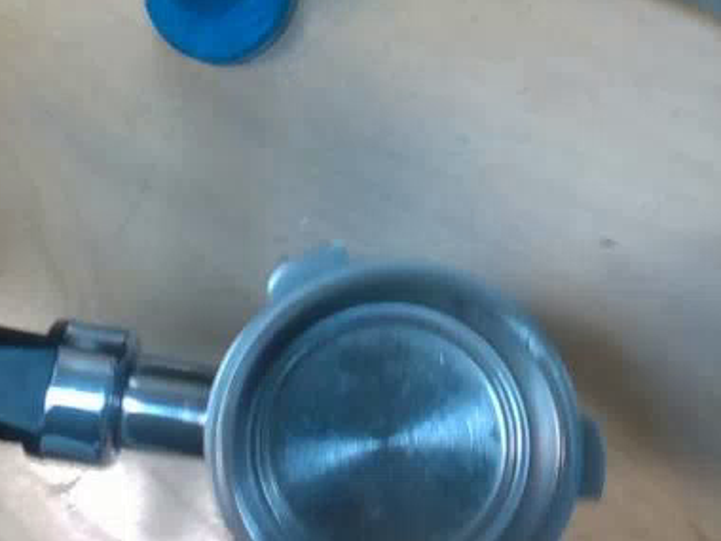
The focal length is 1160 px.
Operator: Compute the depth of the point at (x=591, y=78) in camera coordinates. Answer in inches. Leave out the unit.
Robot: 14.0
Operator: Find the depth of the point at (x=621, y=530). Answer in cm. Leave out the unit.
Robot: 33.9
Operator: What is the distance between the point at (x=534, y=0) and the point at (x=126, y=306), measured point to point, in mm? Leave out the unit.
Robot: 165
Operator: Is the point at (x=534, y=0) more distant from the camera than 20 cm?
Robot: Yep
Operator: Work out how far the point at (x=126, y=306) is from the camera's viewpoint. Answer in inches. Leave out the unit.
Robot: 15.1
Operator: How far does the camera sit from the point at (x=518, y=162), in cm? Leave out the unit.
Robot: 35.8
